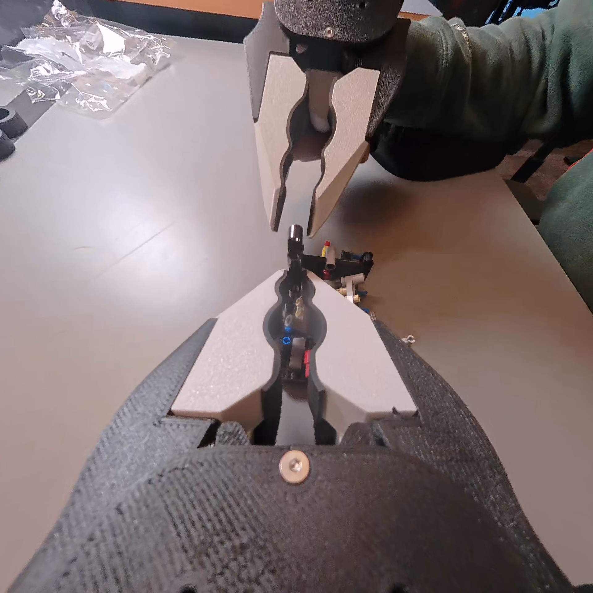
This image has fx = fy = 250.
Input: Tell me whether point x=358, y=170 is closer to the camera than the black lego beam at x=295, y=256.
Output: No.
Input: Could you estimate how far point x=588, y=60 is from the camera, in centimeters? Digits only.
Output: 23.2
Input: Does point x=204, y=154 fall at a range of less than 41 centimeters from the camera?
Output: Yes.
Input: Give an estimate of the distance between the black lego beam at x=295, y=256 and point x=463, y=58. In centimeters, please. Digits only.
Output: 27.4
